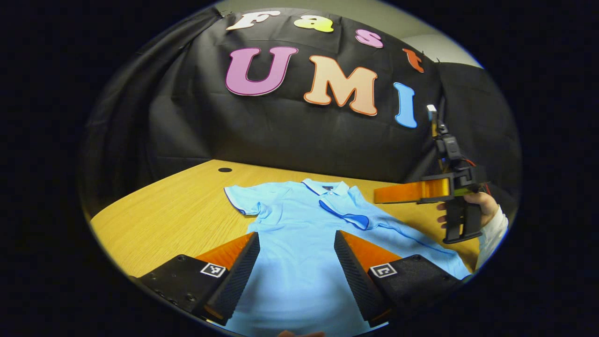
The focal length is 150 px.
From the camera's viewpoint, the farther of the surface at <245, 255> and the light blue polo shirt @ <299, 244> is the light blue polo shirt @ <299, 244>.
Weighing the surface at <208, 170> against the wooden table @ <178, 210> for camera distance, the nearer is the wooden table @ <178, 210>.
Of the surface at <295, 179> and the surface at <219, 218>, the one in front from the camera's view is the surface at <219, 218>.
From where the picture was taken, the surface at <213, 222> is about 22 centimetres away.
